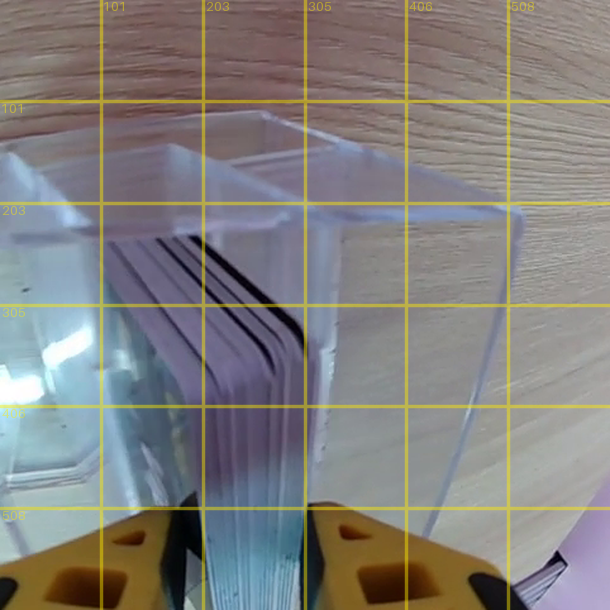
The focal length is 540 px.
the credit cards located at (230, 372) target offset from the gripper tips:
left by 0.1 inches, then up by 1.7 inches, then back by 0.2 inches
